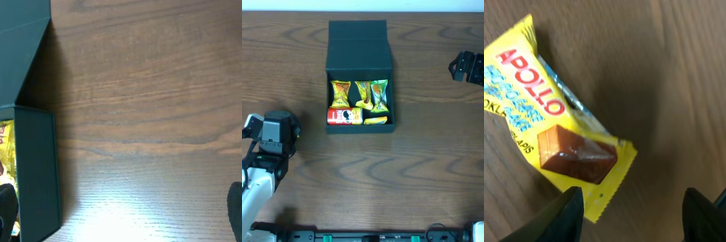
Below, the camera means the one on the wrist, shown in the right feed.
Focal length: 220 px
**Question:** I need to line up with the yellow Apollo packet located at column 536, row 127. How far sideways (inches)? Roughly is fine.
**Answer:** Left by 2 inches

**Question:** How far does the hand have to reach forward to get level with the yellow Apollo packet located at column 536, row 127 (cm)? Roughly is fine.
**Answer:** Roughly 3 centimeters

